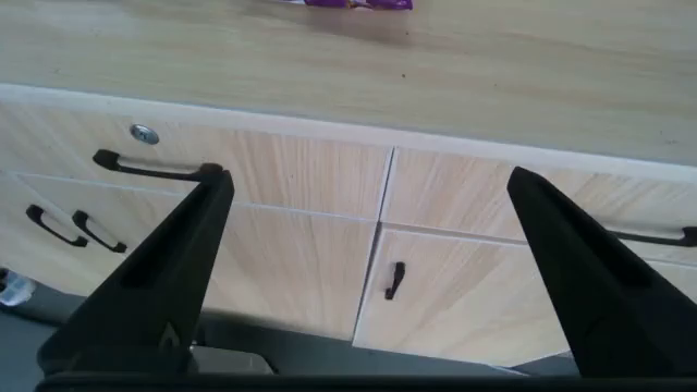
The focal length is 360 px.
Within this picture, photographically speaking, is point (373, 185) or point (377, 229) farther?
point (377, 229)

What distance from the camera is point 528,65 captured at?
12.22 inches

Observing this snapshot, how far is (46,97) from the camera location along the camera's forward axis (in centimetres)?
28.7

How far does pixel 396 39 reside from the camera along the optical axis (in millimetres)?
311

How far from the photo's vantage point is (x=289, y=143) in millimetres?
302

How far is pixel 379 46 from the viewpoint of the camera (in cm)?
30.7

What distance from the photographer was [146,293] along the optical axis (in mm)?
72

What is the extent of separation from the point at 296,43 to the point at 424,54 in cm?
10.9

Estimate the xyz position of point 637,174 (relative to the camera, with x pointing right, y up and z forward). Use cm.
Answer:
(24.0, 1.7, 29.2)

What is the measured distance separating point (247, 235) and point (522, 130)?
375 millimetres

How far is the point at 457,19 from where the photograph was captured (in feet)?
1.080

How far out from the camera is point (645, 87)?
30.9 cm

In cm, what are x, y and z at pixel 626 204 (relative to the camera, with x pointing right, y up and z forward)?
(25.8, -0.8, 32.5)

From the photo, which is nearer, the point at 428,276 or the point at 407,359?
the point at 428,276

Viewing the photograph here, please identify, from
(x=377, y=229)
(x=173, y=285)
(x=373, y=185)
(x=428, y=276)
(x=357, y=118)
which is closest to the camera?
(x=173, y=285)

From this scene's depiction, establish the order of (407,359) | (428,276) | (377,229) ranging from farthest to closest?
(407,359) → (428,276) → (377,229)

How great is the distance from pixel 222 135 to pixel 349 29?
0.475 feet

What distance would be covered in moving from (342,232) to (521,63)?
272mm

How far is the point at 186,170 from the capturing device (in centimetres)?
36.3

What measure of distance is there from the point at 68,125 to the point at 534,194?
383mm

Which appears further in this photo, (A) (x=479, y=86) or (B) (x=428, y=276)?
(B) (x=428, y=276)

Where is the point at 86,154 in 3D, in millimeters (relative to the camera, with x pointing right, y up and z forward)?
(-265, 42, 362)

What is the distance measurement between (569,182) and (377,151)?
0.170 m
